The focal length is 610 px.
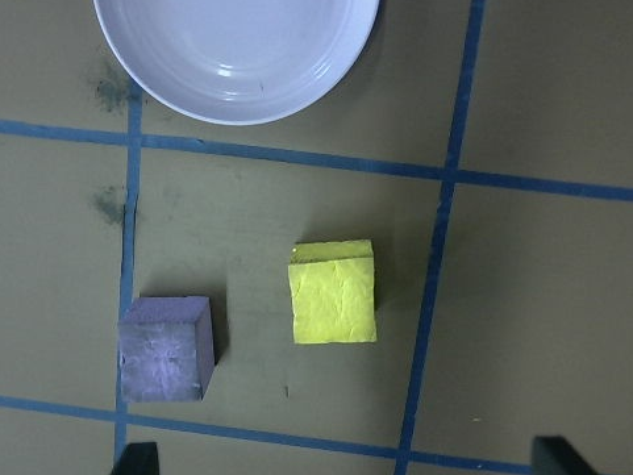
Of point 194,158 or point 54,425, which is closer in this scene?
point 194,158

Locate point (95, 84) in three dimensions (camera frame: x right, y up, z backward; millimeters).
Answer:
(-157, 109, -426)

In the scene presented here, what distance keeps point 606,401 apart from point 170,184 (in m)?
0.375

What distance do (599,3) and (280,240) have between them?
26.9cm

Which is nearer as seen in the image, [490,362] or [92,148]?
[92,148]

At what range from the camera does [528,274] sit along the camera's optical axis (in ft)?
1.497

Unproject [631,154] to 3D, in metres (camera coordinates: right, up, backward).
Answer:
(0.220, 0.058, -0.432)

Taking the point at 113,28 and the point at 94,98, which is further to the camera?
the point at 94,98

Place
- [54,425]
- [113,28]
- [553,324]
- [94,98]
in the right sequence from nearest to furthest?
[113,28]
[94,98]
[553,324]
[54,425]

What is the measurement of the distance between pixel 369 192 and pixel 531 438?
24.0 centimetres

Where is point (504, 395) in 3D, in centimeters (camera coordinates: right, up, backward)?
(14.7, -12.4, -48.3)

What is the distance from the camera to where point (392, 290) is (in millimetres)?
462

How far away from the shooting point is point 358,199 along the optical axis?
17.48 inches

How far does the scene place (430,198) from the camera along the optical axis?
0.443 m

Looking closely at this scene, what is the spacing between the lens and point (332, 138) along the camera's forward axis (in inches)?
17.05

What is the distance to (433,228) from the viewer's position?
1.472 feet

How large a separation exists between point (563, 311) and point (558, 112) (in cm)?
14.8

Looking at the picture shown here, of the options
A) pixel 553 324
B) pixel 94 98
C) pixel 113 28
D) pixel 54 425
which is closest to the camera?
pixel 113 28

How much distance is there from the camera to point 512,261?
0.454m

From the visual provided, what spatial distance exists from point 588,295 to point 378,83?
22.2 centimetres

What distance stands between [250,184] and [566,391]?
292mm

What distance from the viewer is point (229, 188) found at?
0.444 metres

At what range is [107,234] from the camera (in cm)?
45.5
